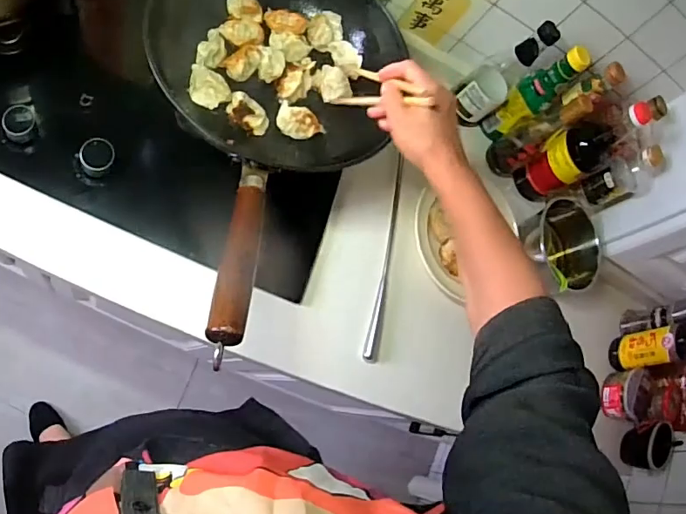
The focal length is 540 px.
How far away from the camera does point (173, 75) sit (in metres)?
0.559

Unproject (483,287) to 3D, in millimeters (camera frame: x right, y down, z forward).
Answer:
(125, 29, 460)

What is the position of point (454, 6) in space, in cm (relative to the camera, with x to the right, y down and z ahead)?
(18.9, -35.7, 73.6)

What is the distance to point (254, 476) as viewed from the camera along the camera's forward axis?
33.2 cm

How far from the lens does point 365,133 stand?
672mm

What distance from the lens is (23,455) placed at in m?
0.641

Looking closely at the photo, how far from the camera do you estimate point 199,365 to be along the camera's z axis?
1239 millimetres

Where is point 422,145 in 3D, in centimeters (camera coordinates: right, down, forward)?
(7.4, -9.6, 47.2)

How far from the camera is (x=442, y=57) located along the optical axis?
839mm

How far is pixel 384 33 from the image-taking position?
641 millimetres

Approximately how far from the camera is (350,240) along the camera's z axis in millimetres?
728

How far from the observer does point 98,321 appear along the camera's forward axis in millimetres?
1102
